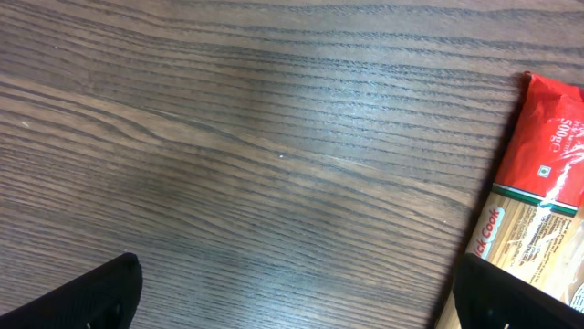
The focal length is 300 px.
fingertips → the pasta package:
15.2 cm
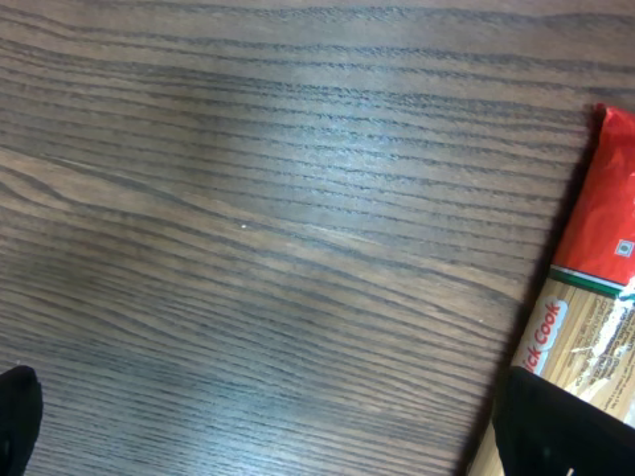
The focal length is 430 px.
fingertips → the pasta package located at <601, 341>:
15.2 cm
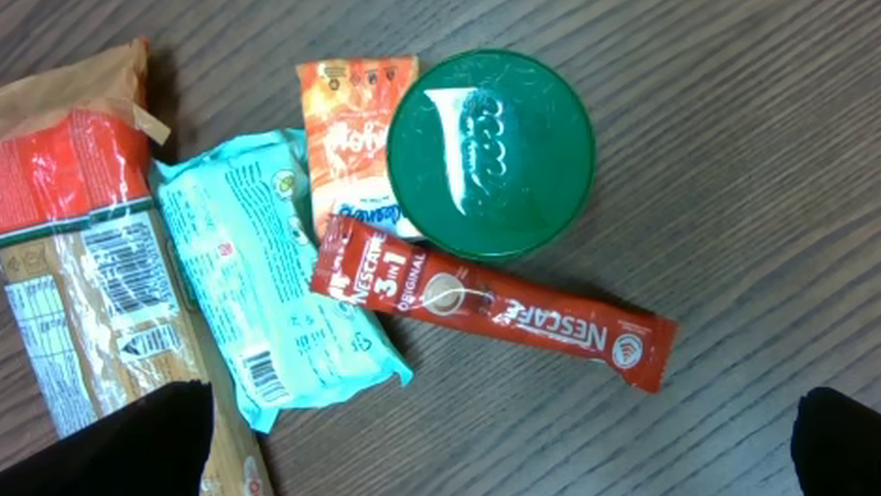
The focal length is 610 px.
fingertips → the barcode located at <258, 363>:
20.2 cm
